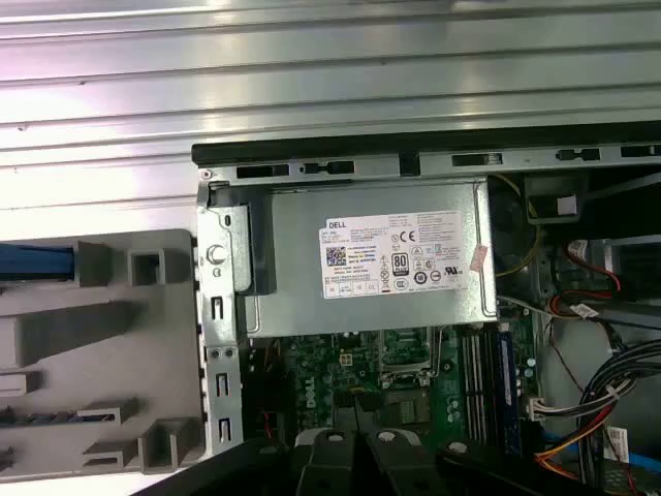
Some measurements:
<question>From the camera's point of view, is the power supply at 372,259 or the blue strip at 36,261 farther away?</question>
<answer>the blue strip</answer>
<question>Tell me how far into the scene point 32,267 sits, measured from the camera.</question>
<answer>284 mm</answer>
<question>Measure the power supply at 372,259 to the blue strip at 36,261, straight line.</question>
<answer>240 mm</answer>
